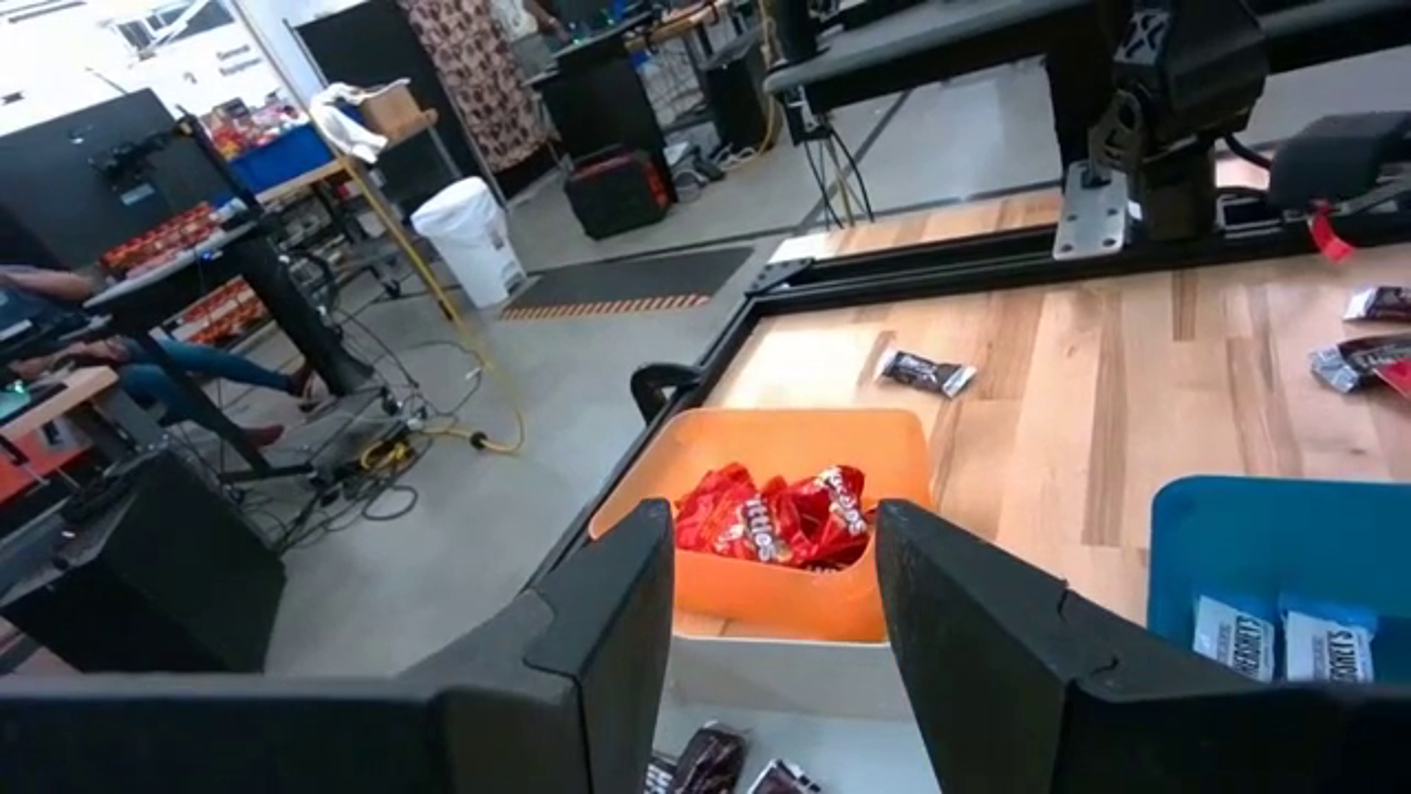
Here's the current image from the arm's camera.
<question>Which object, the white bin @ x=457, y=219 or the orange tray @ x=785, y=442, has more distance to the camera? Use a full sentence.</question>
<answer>Between the orange tray @ x=785, y=442 and the white bin @ x=457, y=219, the one that lies farther from the camera is the white bin.</answer>
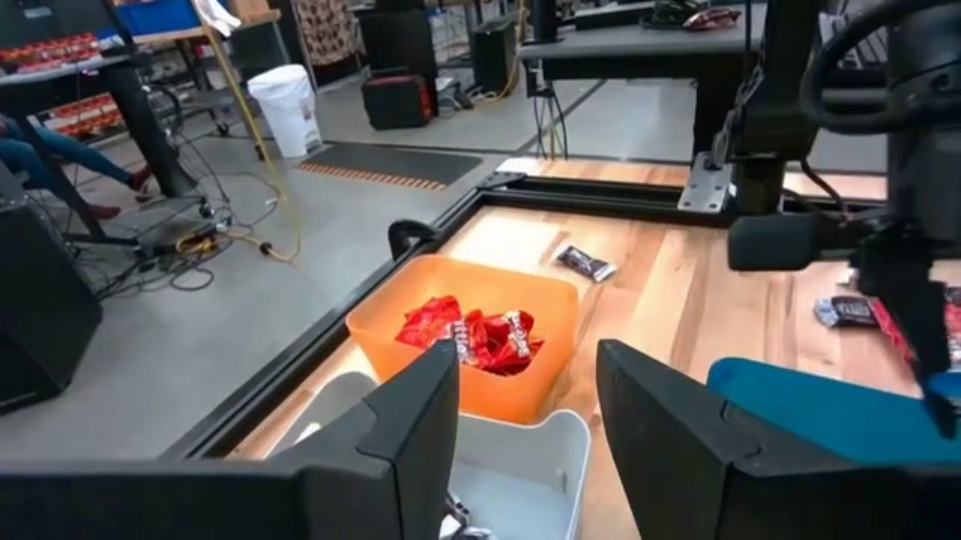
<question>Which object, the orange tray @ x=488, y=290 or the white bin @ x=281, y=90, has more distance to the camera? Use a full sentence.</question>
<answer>Between the white bin @ x=281, y=90 and the orange tray @ x=488, y=290, the one that lies farther from the camera is the white bin.</answer>
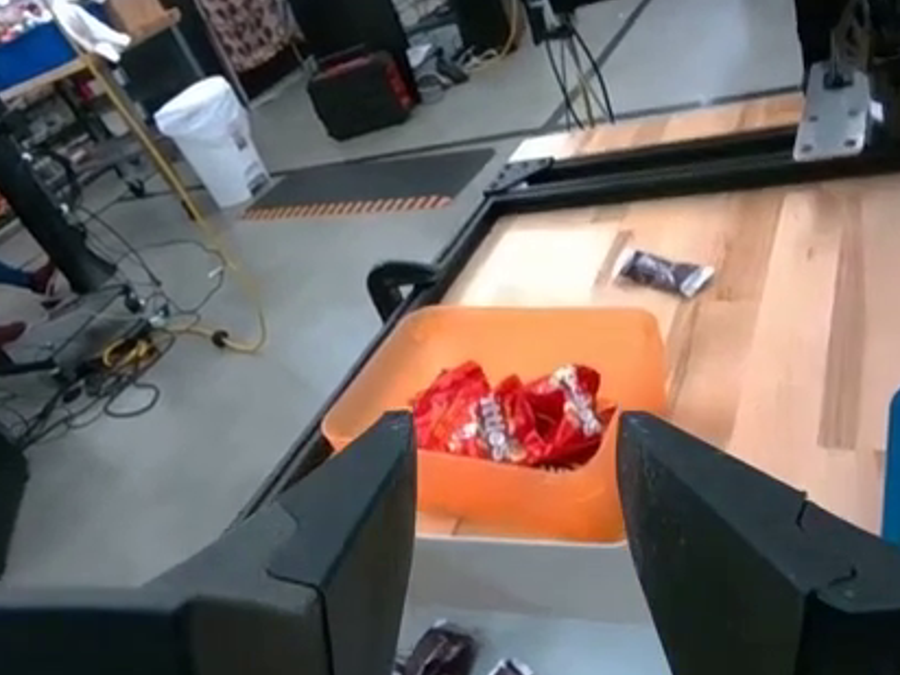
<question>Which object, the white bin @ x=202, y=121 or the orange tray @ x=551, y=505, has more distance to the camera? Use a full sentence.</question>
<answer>Between the orange tray @ x=551, y=505 and the white bin @ x=202, y=121, the one that lies farther from the camera is the white bin.</answer>
